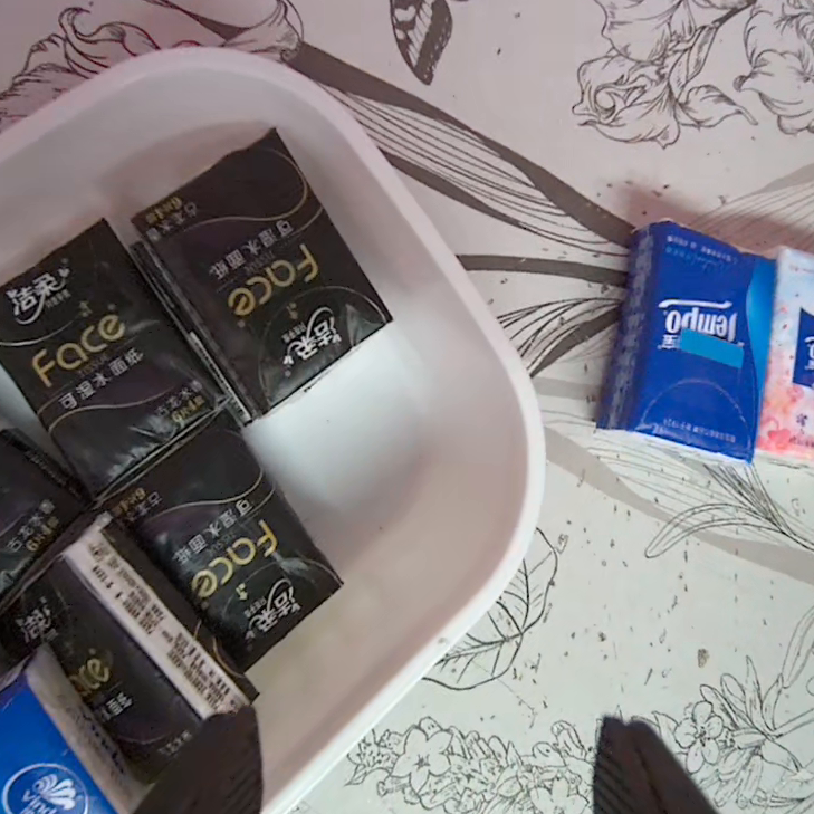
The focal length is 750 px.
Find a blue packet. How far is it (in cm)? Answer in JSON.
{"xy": [687, 367], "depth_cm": 25.8}
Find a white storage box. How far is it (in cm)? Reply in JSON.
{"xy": [404, 451], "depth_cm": 26.1}
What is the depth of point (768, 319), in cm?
27.0
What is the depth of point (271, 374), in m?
0.207
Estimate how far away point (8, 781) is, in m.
0.176
